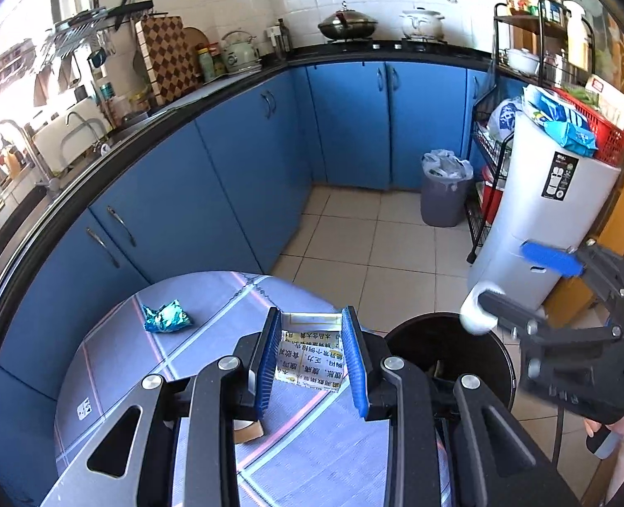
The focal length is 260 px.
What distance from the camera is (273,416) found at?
21.9cm

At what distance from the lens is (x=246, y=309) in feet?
1.020

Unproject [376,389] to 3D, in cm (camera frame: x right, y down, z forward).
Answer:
(2.0, 4.2, 6.9)

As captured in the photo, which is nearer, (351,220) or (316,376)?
(316,376)

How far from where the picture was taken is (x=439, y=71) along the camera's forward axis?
2.678 feet

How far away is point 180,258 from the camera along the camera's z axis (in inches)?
24.26

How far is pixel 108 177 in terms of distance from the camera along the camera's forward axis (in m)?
0.384

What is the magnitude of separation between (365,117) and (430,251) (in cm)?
70.8

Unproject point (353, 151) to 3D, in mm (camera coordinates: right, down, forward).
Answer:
(221, -540, 1269)

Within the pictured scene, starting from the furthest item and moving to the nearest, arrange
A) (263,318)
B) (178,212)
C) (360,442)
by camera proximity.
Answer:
(178,212)
(263,318)
(360,442)

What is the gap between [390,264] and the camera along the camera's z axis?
107.2 cm

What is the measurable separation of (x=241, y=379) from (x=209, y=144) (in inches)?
28.84

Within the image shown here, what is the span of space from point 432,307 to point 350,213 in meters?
0.662

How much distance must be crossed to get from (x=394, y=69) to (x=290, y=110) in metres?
0.527

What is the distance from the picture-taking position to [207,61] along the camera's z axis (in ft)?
3.447

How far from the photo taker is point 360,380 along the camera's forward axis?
7.1 cm

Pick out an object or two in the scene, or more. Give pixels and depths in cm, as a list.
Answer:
- printed paper carton (310,358): 12.1 cm
- crumpled teal foil wrapper (166,317): 29.2 cm

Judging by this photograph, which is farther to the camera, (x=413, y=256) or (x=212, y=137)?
(x=413, y=256)
